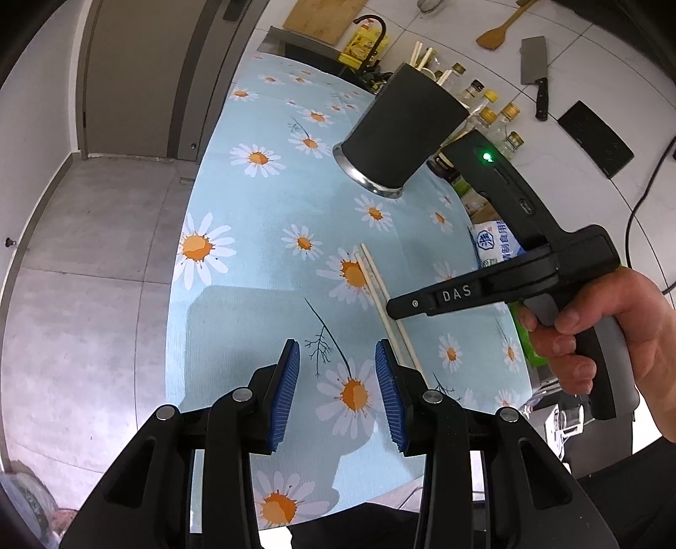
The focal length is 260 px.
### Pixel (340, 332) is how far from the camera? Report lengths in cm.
Measured from the camera, pixel (340, 332) is 19.8 cm away.

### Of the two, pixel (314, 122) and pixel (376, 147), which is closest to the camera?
Comparing pixel (314, 122) and pixel (376, 147), the smaller distance from the camera belongs to pixel (376, 147).

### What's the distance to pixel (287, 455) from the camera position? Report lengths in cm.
The camera sees pixel (287, 455) at a depth of 13.2 cm.

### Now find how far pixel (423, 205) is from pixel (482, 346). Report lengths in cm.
The actual distance between pixel (482, 346) and pixel (423, 205) is close to 23.1 cm.

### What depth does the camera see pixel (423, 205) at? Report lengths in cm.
The z-distance from the camera to pixel (423, 205) is 38.7 cm.

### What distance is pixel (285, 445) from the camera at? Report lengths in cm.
The camera depth at pixel (285, 445) is 13.5 cm.

